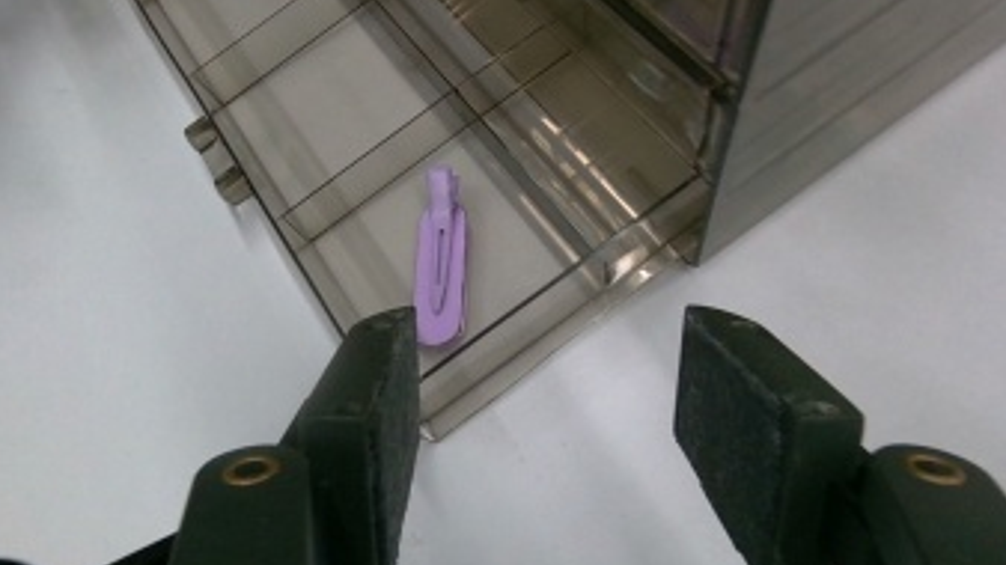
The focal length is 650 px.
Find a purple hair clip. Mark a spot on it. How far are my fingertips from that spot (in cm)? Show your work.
Where the fingertips would meet: pixel (550, 361), depth ≈ 11.2 cm
Purple hair clip: pixel (441, 260), depth ≈ 19.0 cm
Forward = object depth − fingertip depth = 19.0 − 11.2 = 7.8 cm
Right of the fingertips ≈ -2.5 cm
Down from the fingertips ≈ -2.5 cm
Total distance = √(forward² + right² + down²) = √(7.8² + (-2.5)² + (-2.5)²) = 8.6 cm
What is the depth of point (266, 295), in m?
0.20
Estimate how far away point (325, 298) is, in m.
0.20
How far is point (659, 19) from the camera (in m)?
0.13
